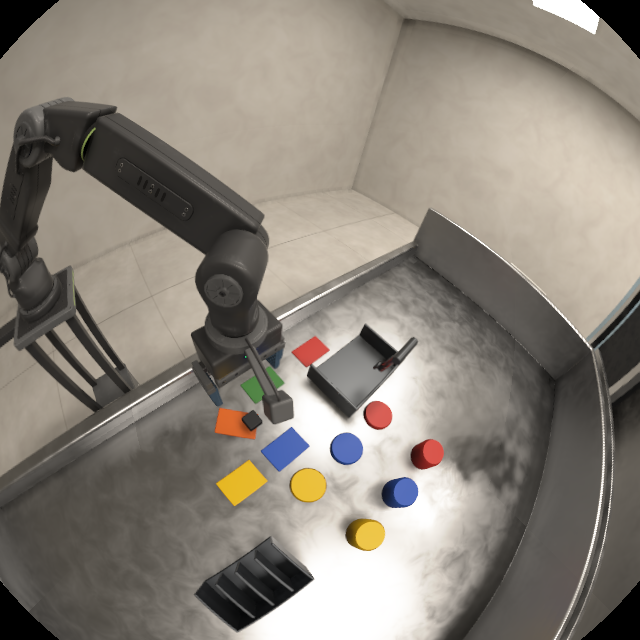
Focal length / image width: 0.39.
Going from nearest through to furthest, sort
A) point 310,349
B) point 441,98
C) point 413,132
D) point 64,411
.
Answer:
point 310,349
point 64,411
point 441,98
point 413,132

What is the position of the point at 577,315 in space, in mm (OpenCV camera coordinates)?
(3361, -59, 1995)

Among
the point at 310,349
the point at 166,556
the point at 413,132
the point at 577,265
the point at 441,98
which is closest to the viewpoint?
the point at 166,556

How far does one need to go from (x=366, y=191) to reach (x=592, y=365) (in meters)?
3.821

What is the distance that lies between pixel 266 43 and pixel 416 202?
110.97 inches

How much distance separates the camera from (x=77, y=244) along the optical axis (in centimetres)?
136.9

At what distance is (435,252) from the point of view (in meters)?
1.048

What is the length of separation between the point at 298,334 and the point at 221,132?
2.271m

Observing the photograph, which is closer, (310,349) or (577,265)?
(310,349)

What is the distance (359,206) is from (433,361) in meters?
3.101

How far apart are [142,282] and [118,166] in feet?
6.029

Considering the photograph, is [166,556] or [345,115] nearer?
[166,556]

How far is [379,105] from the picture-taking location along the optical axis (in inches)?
103.95

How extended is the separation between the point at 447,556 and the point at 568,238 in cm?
339.7

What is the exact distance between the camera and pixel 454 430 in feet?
1.881

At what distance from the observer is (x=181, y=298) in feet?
5.078

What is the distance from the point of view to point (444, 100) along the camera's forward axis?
6.641 feet

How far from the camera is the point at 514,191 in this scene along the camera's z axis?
207.7 cm

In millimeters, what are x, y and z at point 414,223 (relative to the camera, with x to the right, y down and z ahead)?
(1402, -1431, 3320)

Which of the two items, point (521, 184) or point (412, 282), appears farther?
point (521, 184)

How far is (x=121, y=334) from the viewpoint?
1.245 meters

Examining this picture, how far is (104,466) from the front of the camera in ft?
1.069

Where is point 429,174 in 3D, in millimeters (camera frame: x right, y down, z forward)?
(1501, -1994, 2778)
